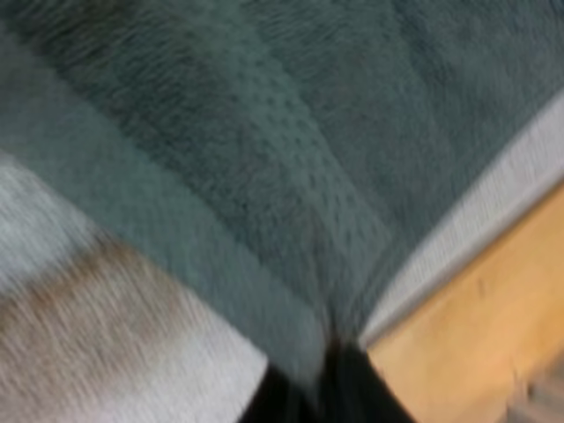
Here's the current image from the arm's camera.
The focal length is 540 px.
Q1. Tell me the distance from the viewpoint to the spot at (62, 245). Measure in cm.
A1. 16.9

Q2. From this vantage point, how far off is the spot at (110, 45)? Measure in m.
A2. 0.107

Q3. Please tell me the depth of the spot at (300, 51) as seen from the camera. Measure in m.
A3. 0.128

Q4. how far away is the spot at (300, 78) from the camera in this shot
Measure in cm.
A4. 13.0

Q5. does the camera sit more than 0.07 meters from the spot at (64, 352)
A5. Yes

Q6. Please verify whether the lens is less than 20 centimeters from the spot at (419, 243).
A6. Yes

